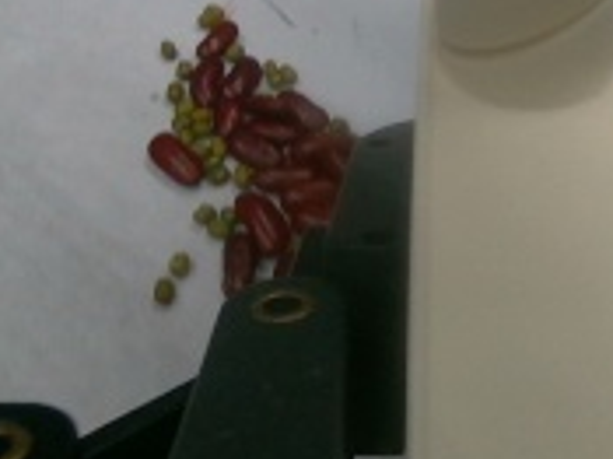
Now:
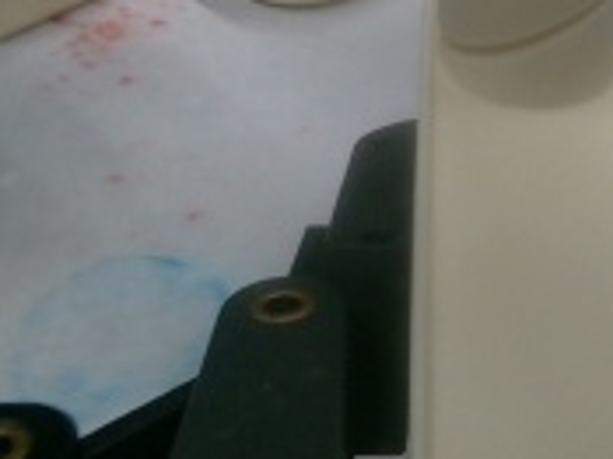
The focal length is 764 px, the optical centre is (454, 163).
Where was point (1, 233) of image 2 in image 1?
out of view
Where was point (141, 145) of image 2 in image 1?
out of view
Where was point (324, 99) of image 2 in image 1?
out of view
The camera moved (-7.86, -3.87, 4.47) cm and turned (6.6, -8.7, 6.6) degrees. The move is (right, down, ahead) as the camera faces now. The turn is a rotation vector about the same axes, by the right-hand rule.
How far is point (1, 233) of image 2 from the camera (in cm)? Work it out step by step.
Match in image 1: out of view, so can't triangulate
Depth by eye ~ 19.6 cm
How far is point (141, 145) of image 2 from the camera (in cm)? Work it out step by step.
Match in image 1: out of view, so can't triangulate
Depth by eye ~ 21.9 cm
